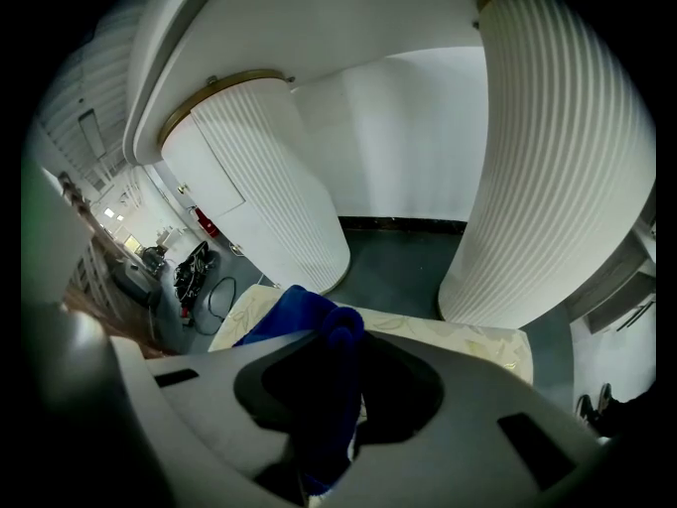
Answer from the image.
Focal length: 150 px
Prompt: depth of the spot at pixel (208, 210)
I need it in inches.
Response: 11.7

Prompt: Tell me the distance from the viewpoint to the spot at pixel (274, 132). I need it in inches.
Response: 9.6

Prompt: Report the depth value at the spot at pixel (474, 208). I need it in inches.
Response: 9.2

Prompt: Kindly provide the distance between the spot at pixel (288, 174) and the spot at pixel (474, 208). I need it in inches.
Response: 16.0

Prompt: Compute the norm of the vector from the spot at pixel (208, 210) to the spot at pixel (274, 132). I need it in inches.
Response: 9.8

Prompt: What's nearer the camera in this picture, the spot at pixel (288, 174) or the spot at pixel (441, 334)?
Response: spot at pixel (441, 334)

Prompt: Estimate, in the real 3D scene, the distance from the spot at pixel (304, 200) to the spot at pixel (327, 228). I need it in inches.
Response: 5.2

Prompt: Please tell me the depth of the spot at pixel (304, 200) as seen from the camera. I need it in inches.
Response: 14.6

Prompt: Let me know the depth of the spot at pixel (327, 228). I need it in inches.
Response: 18.8

